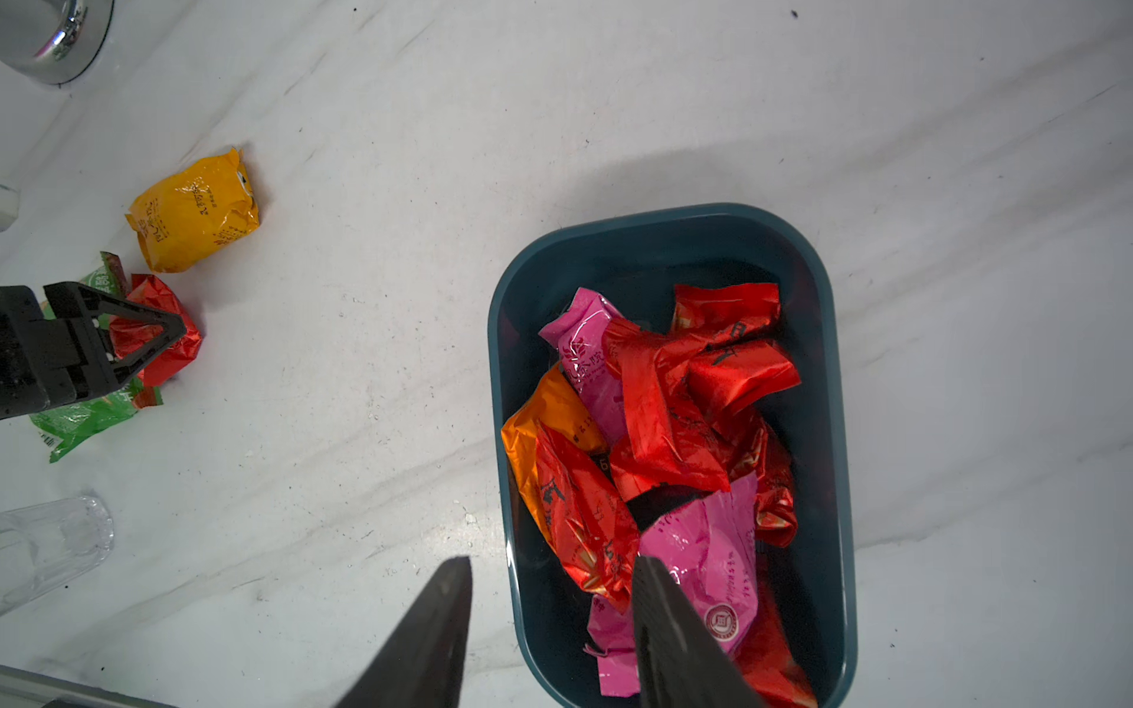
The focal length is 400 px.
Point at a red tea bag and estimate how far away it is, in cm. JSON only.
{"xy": [595, 537], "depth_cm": 18.6}
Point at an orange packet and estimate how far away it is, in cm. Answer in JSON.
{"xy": [198, 210], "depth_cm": 29.9}
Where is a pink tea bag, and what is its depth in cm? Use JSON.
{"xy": [576, 330], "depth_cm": 22.8}
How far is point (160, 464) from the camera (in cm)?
35.2
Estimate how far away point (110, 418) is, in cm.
34.5
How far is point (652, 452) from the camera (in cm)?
17.5
